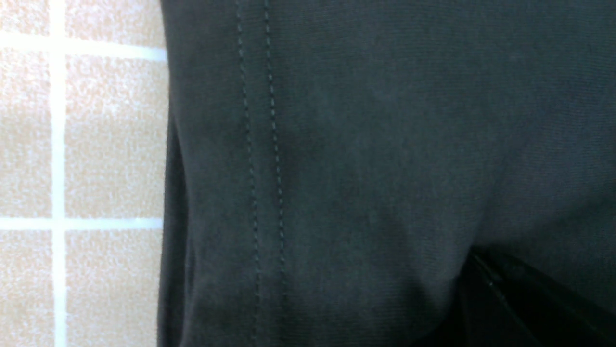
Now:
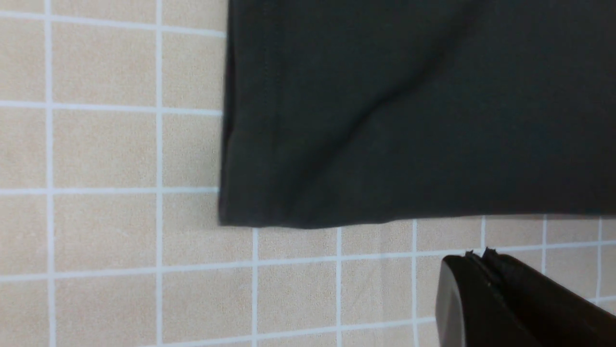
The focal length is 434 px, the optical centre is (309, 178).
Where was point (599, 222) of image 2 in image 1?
out of view
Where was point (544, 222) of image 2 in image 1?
out of view
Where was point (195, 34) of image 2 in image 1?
[143, 59]
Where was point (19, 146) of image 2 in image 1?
out of view
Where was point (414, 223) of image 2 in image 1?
out of view
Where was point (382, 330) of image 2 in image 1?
out of view
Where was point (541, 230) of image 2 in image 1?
out of view
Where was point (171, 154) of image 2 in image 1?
[85, 313]
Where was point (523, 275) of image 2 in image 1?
on the gripper
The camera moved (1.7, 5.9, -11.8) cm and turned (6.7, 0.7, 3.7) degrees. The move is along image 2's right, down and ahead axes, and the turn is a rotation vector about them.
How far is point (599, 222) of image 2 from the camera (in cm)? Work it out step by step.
Match in image 1: out of view, so can't triangulate
Depth by eye ≈ 29.9 cm
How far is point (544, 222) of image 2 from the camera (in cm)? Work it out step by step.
Match in image 1: out of view, so can't triangulate
Depth by eye ≈ 28.5 cm
